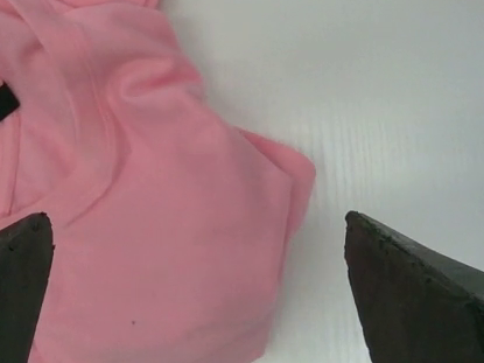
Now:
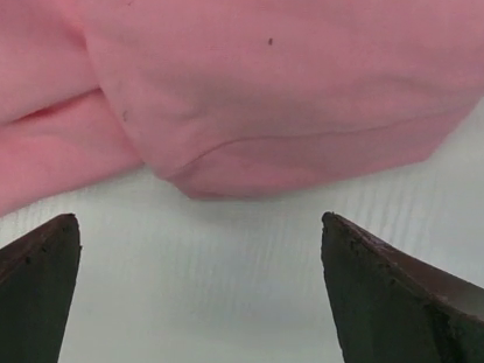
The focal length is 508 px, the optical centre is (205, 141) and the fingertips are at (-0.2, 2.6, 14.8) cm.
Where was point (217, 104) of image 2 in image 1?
[118, 362]
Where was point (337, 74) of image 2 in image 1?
[174, 331]
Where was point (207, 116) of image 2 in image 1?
out of view
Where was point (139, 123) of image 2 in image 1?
out of view
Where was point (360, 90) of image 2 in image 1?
[190, 337]
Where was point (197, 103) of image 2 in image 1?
out of view
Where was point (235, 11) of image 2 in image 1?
[112, 306]
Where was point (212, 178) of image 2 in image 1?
out of view
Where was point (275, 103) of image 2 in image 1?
[149, 354]
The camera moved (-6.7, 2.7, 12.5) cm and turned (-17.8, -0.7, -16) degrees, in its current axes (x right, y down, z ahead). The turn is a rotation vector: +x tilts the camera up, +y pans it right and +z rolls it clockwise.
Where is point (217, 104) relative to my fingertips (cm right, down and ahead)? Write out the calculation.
In image 1: (118, 362)
Lens distortion: small
Without the rotation = (118, 362) rotated by (17.8, 0.7, 16) degrees = (98, 165)
Shift in x = 98 - 217 = -119 px
Pixels from centre = 98 - 205 = -107 px
Depth = (focal length · move right - pixels from centre · move ahead) / shift = (508 · (-6.7) - (-107) · 12.5) / (-119) = (-3403.6 - (-1337.5)) / (-119) = -2066.1 / (-119) = 17.4 cm
Right of the camera = (x - centre x) · depth / focal length = (217 - 205) · 17.4 / 508 = 0.4 cm
Down from the camera = (y - centre y) · depth / focal length = (104 - 141) · 17.4 / 508 = -1.3 cm
Offset = (right, down, depth) - fingertips = (0.4, -1.3, 17.4) - (-0.2, 2.6, 14.8) = (0.6, -3.9, 2.6) cm
Would the fingertips close on that exact spot? no
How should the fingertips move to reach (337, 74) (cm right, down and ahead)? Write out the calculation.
In image 1: (174, 331)
Lens distortion: small
Without the rotation = (174, 331) rotated by (17.8, 0.7, 16) degrees = (155, 153)
Shift in x = 155 - 337 = -182 px
Pixels from centre = 155 - 205 = -50 px
Depth = (focal length · move right - pixels from centre · move ahead) / shift = (508 · (-6.7) - (-50) · 12.5) / (-182) = (-3403.6 - (-625)) / (-182) = -2778.6 / (-182) = 15.3 cm
Right of the camera = (x - centre x) · depth / focal length = (337 - 205) · 15.3 / 508 = 4.0 cm
Down from the camera = (y - centre y) · depth / focal length = (74 - 141) · 15.3 / 508 = -2.0 cm
Offset = (right, down, depth) - fingertips = (4.0, -2.0, 15.3) - (-0.2, 2.6, 14.8) = (4.2, -4.6, 0.5) cm
Would the fingertips close on that exact spot? no
